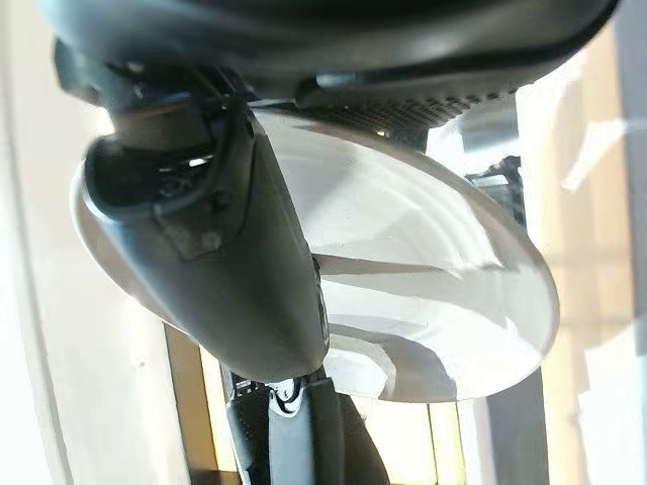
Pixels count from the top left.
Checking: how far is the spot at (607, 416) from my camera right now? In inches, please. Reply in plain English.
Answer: About 6.6 inches from the camera.
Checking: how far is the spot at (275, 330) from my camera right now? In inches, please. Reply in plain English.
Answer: About 2.9 inches from the camera.
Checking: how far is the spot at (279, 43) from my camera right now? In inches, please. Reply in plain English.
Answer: About 1.8 inches from the camera.
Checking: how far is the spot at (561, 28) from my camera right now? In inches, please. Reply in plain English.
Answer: About 1.9 inches from the camera.
